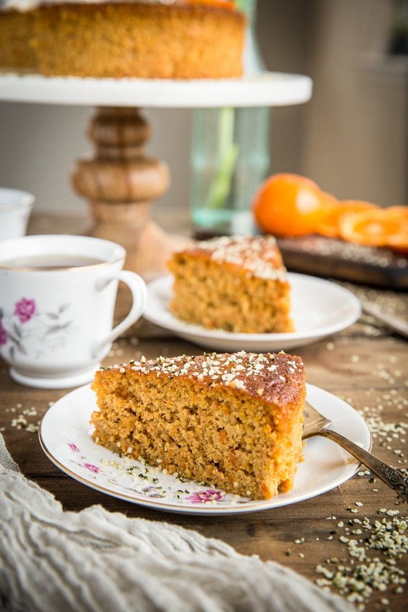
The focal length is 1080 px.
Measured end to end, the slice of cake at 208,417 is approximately 10.4 cm.
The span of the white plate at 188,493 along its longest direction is 15.6 cm.
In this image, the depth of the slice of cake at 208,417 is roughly 53.8 cm.
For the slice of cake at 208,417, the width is 6.4 cm.
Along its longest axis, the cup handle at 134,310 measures 5.7 cm.
